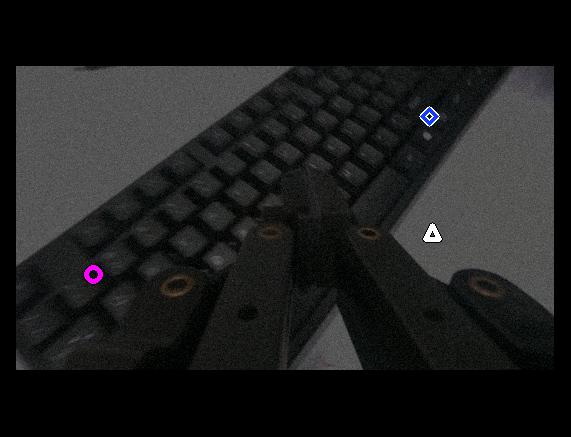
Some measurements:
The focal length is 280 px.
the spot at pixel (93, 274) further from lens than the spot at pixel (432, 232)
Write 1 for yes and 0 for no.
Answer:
0
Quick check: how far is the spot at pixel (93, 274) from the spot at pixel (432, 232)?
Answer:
approx. 0.183 metres
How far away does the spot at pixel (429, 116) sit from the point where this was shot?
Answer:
approx. 0.186 metres
